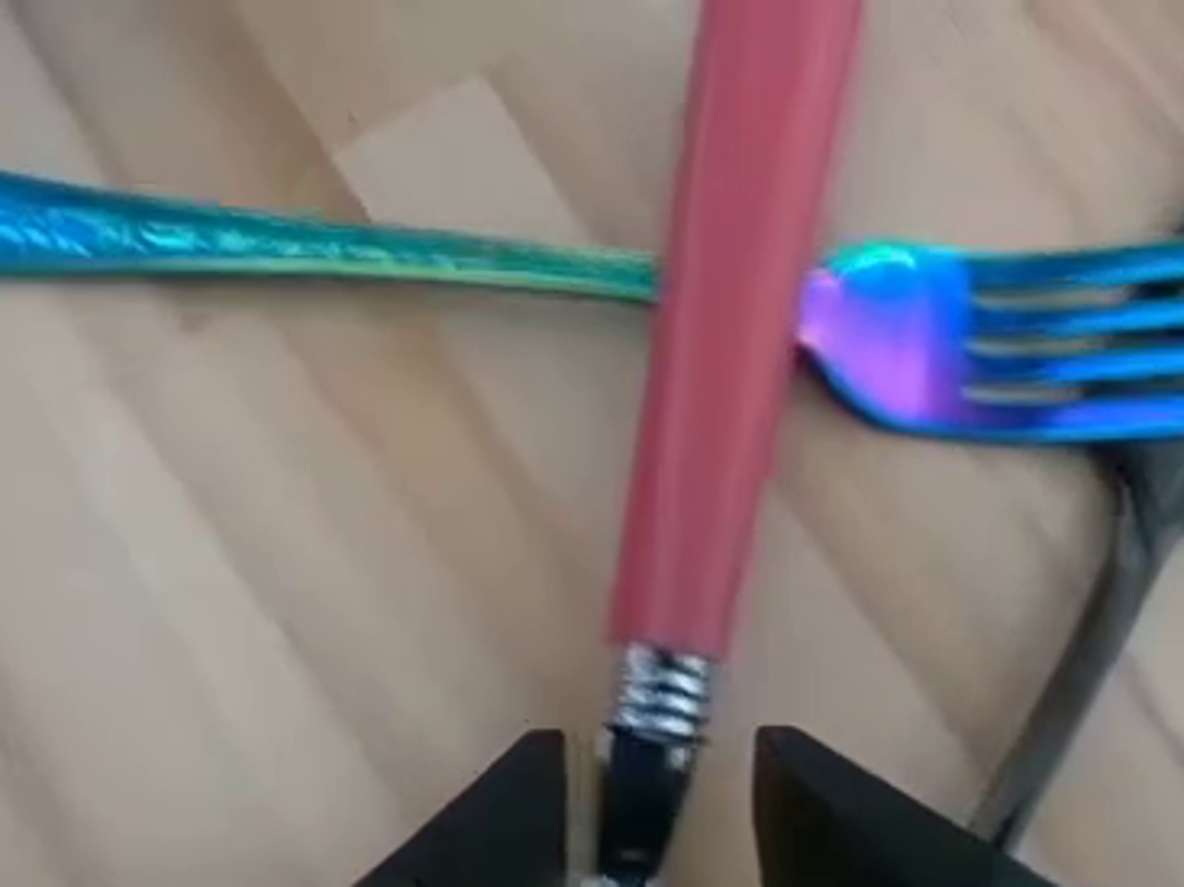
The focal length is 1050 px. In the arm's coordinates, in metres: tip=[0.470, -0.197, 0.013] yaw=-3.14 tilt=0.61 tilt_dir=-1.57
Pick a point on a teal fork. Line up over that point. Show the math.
Teal fork: pixel (517, 256)
Where the gripper would land: (673, 764)
Error right in the picture ~ -0.018 m
Error up in the picture ~ 0.062 m
Picture right, in the arm's axes = (cos(yaw), sin(yaw)) = (cos(-3.14), sin(-3.14)) = (-1.000, -0.002)
Picture up, in the arm's axes = (-sin(yaw), cos(yaw)) = (0.002, -1.000)
Move = error right * picture right + error up * picture up = -0.018 * (-1.000, -0.002) + 0.062 * (0.002, -1.000) = (0.018, -0.062) m
New position = tip + move = (0.470, -0.197) + (0.018, -0.062) = (0.488, -0.259) m
Distance to move = sqrt(0.018**2 + (-0.062)**2) = 0.065 m
Lined up before the move (within 0.02 m)? 0.065 >= 0.02, so no
